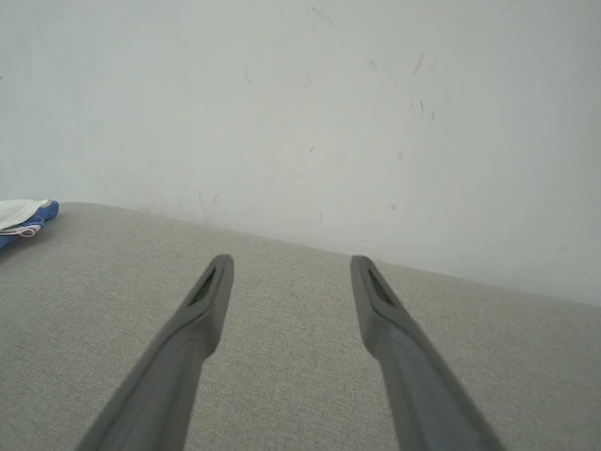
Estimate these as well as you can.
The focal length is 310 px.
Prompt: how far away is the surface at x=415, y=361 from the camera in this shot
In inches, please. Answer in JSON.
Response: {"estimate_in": 2.7}

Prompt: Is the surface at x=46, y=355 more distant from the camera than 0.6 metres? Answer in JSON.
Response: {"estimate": false}

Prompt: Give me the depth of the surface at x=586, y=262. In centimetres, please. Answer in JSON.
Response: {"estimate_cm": 46.6}

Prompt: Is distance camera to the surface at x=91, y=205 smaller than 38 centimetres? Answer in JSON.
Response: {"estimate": false}

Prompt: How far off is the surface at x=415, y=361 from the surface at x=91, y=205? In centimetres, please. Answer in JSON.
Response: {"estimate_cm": 69.9}

